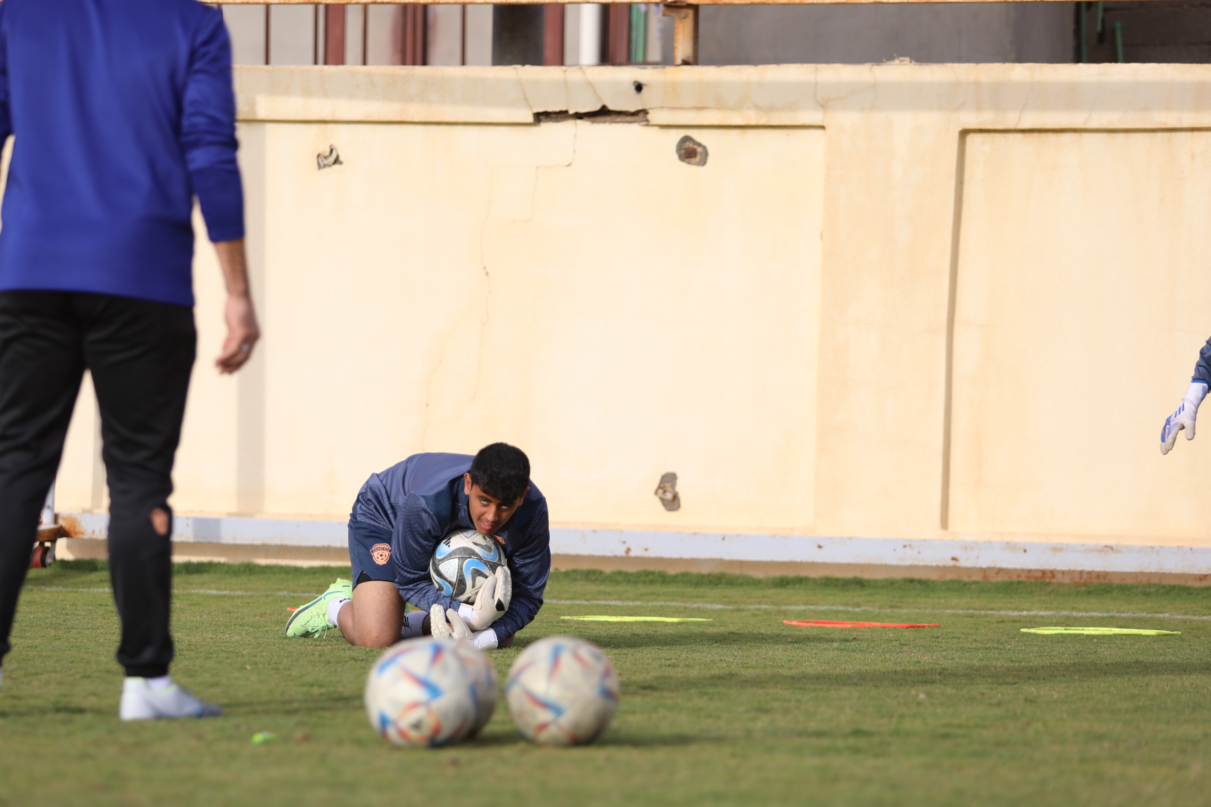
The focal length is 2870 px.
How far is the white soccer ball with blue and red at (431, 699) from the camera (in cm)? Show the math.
Edges: (364, 692), (499, 692)
Physical size ≈ 30.3 cm
Size in the image = 499 - 364 = 135 px
Distance = focal length × physical size / size in the image = 2870 × 30.3 / 135 = 644.2 cm
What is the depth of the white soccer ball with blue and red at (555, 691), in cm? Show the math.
Edges: (505, 691), (618, 691)
Physical size ≈ 26.0 cm
Size in the image = 618 - 505 = 113 px
Distance = focal length × physical size / size in the image = 2870 × 26.0 / 113 = 660.4 cm
